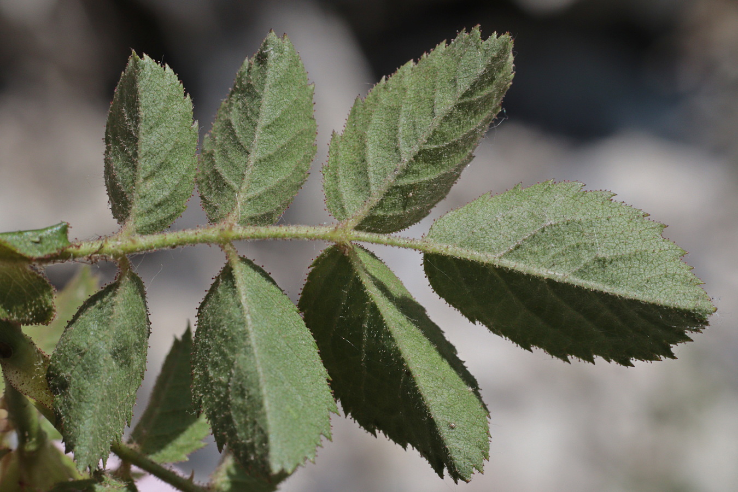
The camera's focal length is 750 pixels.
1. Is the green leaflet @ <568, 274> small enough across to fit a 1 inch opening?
Yes
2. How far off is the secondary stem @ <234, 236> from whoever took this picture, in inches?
2.1 inches
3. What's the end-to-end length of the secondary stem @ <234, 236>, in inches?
1.1 inches
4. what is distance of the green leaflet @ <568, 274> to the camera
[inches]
2.1 inches
